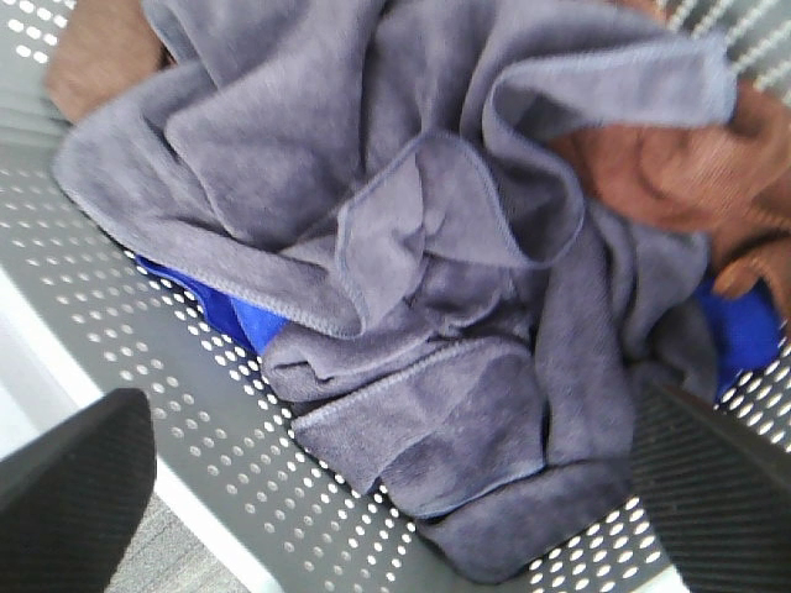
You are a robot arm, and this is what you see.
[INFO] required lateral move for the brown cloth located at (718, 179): right
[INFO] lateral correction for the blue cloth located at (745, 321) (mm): right 146
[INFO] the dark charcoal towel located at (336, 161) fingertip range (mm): 200
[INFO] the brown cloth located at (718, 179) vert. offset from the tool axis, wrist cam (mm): up 23
